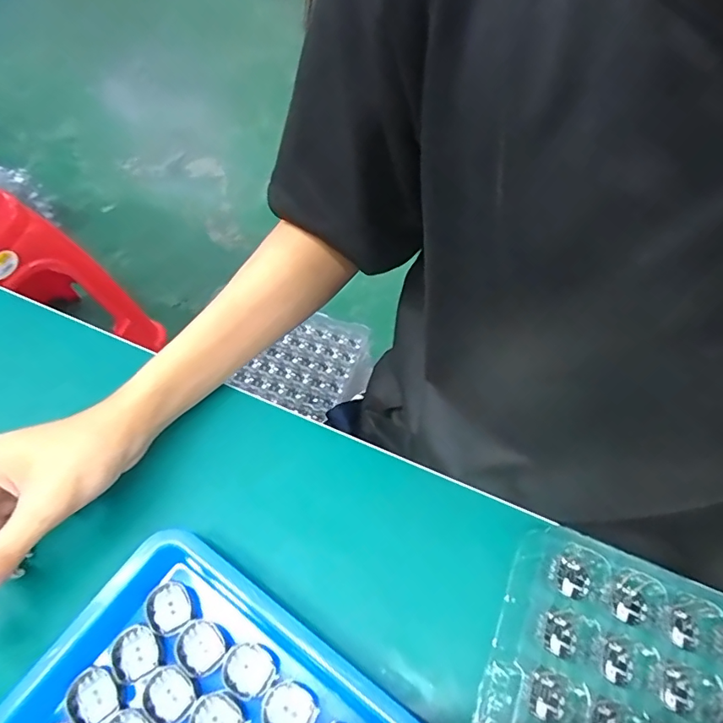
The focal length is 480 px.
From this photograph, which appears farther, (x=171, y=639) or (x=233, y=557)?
(x=233, y=557)

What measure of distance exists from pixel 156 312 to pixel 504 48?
119.4 cm

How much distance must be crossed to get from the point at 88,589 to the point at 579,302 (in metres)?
0.328

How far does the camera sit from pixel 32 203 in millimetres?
1285

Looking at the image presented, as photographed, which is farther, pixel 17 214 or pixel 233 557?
pixel 17 214

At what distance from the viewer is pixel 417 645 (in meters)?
0.282

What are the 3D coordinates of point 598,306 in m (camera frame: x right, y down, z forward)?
(0.096, -0.022, 0.194)

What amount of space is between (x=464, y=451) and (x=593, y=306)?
190mm

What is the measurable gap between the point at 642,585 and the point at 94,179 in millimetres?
1715

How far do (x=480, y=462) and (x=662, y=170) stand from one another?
24.2 centimetres

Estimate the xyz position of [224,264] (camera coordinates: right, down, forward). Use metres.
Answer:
(-0.387, -0.273, 1.356)

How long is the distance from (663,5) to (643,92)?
0.022m

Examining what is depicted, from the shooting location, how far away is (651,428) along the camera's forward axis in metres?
0.217

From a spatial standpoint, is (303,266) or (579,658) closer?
(579,658)

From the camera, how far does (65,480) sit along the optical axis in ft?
0.902

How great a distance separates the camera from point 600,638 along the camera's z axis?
27.3 centimetres

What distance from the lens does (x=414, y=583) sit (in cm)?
30.4

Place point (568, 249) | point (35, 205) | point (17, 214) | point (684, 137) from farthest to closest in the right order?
point (35, 205)
point (17, 214)
point (568, 249)
point (684, 137)

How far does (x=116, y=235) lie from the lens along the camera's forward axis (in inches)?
52.74

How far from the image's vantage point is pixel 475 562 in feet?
1.002

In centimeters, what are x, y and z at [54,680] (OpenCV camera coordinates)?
(-16.5, 17.2, 25.9)

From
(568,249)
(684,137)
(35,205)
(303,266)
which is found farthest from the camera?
(35,205)

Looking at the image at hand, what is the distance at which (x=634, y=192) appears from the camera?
0.526 feet
